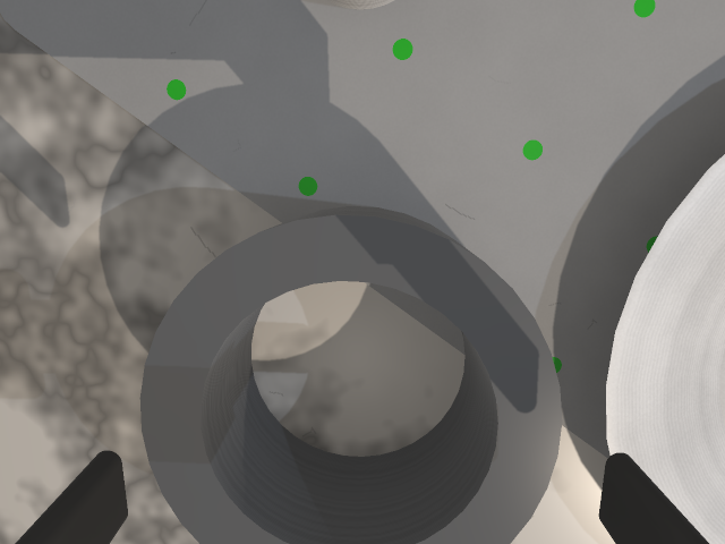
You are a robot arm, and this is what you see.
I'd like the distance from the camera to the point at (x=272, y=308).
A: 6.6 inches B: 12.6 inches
A
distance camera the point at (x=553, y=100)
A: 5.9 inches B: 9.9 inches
A
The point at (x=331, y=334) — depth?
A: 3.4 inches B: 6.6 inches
B
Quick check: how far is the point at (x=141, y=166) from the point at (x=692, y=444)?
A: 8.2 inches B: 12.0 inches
A
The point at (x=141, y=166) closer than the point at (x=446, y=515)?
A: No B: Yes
A
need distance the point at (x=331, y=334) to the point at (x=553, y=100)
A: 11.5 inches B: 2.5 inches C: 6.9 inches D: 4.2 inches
D
